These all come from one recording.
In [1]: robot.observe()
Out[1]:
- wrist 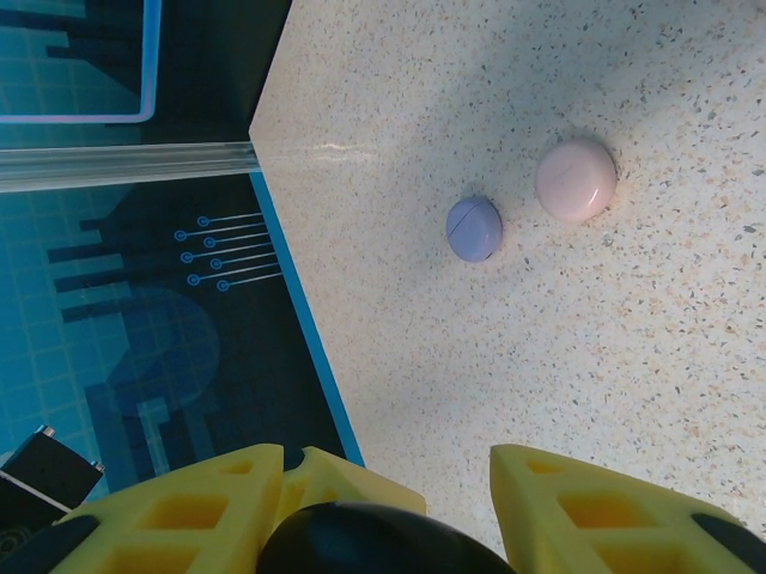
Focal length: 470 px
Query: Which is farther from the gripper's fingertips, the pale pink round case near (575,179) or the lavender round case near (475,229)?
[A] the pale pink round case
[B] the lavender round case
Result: [B]
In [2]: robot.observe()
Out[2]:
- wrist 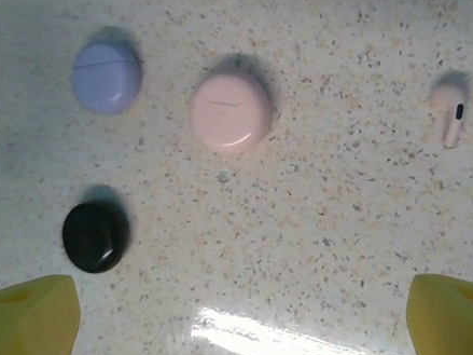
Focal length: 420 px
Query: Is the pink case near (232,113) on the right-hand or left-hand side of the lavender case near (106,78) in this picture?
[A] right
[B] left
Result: [A]
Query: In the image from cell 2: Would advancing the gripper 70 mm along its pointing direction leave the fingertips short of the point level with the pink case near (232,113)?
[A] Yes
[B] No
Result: [A]
